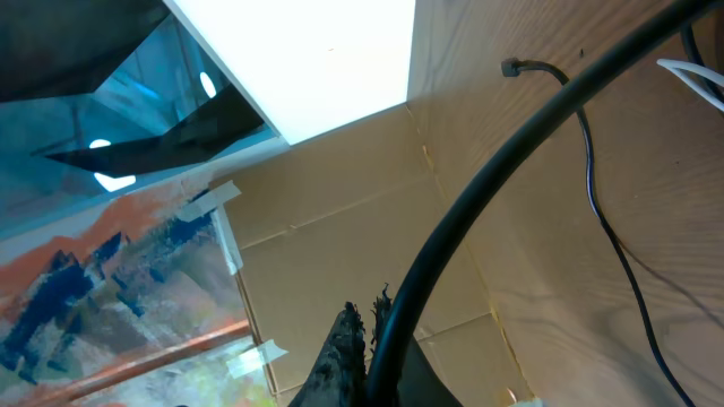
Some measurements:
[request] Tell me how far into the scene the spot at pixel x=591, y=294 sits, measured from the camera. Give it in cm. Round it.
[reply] 42
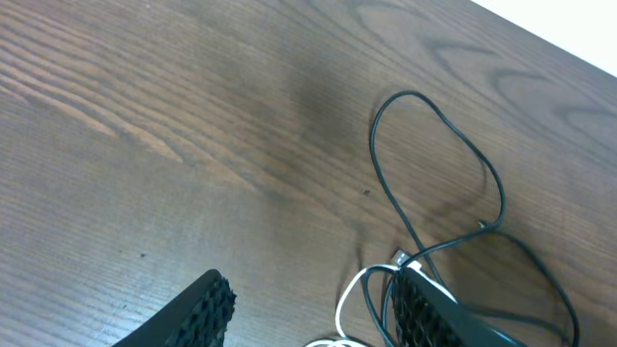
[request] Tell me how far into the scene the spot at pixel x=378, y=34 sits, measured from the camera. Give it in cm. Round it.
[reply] 38
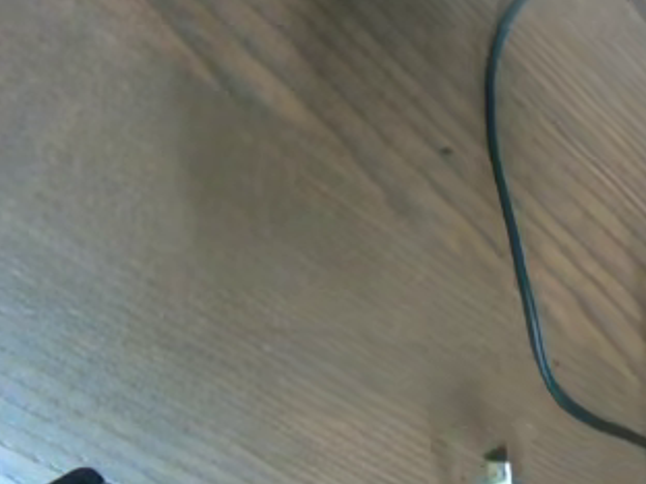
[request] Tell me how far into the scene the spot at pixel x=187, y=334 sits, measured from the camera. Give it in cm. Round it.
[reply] 28
